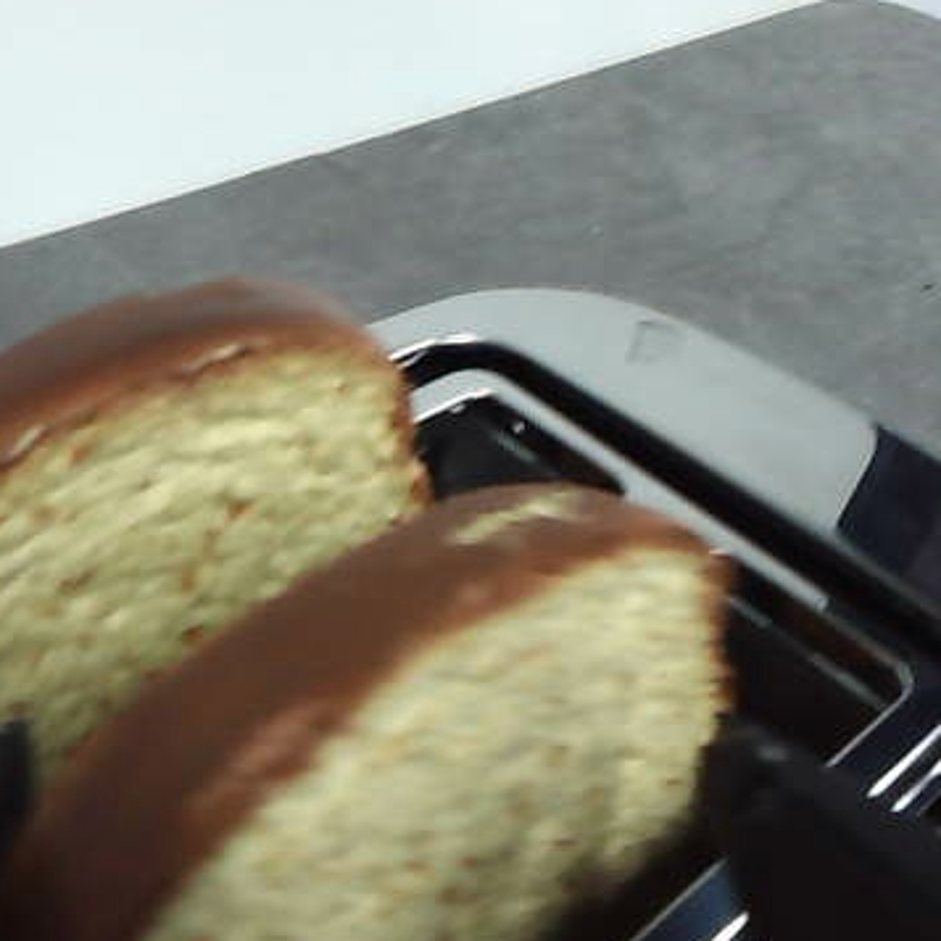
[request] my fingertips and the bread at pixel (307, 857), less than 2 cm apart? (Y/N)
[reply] N
